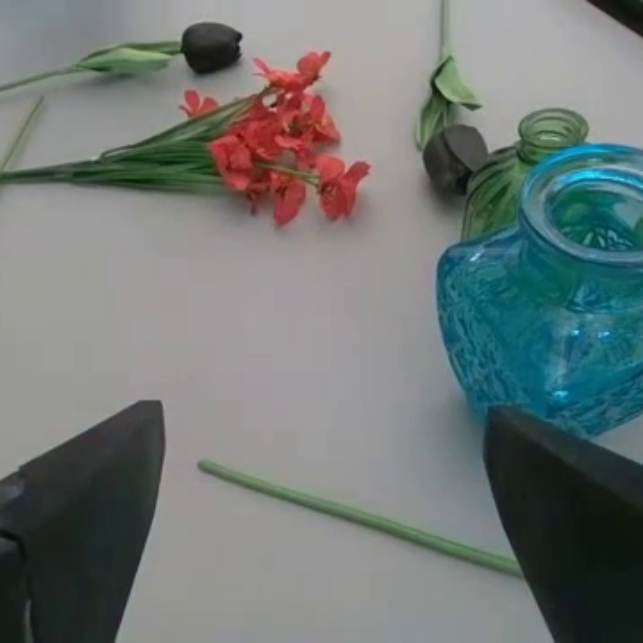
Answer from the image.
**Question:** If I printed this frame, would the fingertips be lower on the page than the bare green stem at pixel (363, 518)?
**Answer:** no

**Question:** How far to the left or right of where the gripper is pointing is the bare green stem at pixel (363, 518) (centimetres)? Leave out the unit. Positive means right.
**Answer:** 2.6

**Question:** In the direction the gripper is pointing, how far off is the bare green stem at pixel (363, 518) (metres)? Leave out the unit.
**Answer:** 0.105

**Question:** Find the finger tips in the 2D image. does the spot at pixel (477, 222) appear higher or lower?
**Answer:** higher

